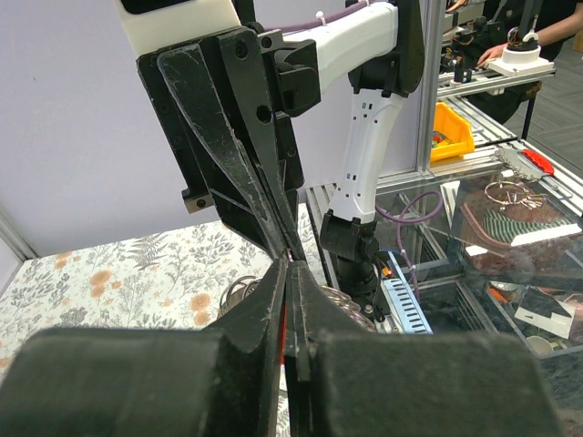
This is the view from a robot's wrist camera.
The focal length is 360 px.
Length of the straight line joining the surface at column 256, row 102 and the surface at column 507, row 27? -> 137.2 centimeters
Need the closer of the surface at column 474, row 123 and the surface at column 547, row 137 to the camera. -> the surface at column 474, row 123
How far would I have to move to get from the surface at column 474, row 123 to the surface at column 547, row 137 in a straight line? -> 177.0 centimeters
